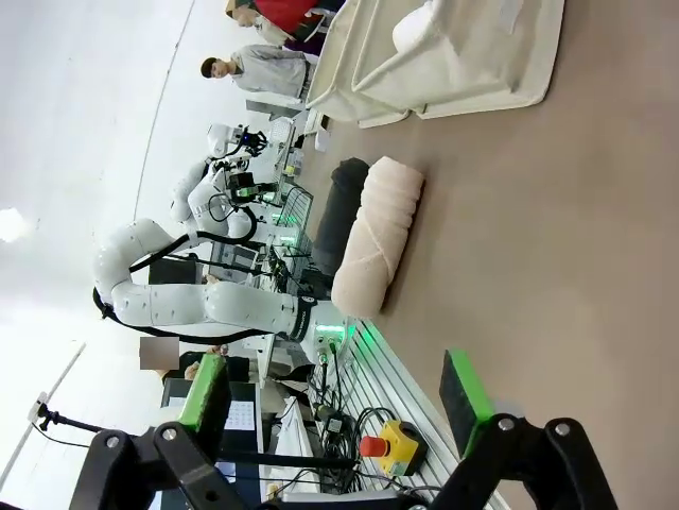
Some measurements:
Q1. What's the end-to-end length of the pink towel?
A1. 21.7 cm, roughly.

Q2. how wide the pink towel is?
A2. It measures about 7.8 cm.

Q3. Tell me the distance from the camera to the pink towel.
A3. Looks like 49.8 cm.

